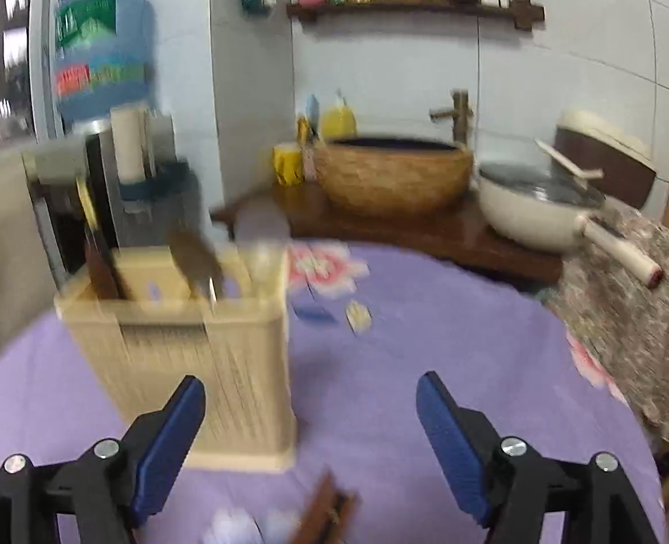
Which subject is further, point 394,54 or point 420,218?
point 394,54

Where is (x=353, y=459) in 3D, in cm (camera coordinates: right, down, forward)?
(1.6, 14.5, 24.6)

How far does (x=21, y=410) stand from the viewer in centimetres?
24.3

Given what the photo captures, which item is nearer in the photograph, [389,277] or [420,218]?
[389,277]

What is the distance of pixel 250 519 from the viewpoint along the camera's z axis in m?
0.20

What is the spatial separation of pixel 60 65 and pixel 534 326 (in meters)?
1.08

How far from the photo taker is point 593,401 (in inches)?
10.36

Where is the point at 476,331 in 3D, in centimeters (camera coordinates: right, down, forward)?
(16.4, 6.7, 38.0)

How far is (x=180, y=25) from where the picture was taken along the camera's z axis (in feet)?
2.18

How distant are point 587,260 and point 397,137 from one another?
598 mm

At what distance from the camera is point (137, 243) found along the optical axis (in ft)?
2.59

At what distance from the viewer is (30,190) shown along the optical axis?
2.293ft

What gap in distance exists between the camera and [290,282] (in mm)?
481

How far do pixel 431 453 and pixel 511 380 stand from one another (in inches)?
4.67

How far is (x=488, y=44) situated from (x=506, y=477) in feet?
3.52

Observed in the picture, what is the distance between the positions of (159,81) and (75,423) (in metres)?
0.87

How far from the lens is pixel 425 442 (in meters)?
0.26

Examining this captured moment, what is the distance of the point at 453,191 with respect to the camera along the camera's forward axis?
69.7 cm

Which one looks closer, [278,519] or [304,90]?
[278,519]

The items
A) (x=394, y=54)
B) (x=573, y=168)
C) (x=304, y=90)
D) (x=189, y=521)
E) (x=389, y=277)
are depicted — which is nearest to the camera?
(x=189, y=521)

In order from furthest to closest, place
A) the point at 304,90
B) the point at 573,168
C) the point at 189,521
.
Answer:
1. the point at 304,90
2. the point at 573,168
3. the point at 189,521

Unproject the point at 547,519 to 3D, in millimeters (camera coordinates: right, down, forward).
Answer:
(159, 175, 171)

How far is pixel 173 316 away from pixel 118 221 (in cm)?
71.9
